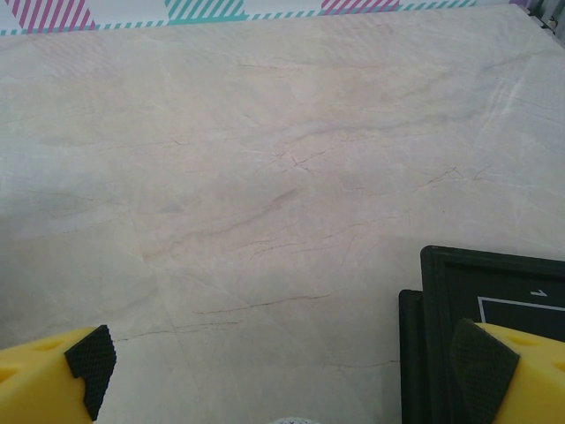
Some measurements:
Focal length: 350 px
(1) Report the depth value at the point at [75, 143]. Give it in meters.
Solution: 0.251
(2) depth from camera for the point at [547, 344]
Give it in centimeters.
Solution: 7.6
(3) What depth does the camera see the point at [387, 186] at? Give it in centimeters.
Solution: 21.0
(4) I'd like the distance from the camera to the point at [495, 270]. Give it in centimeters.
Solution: 15.9
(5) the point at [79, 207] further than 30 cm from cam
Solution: no
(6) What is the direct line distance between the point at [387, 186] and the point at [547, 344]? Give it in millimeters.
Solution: 142
